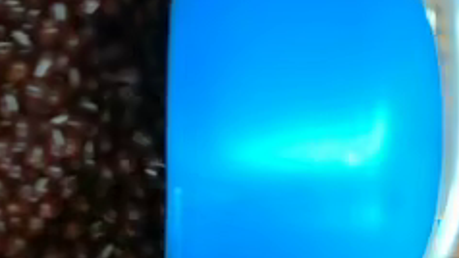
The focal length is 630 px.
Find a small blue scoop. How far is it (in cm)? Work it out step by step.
Location: (303, 145)
Edge pixels: (169, 122), (441, 130)
Size in pixels = √((441 - 169)² + (130 - 122)²) = 272 px
True size ≈ 4.8 cm
Depth = focal length × true size / size in pixels = 630 × 4.8 / 272 = 11.1 cm
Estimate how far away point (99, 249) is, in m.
0.150
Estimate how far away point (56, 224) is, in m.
0.145
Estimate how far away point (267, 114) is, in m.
0.103
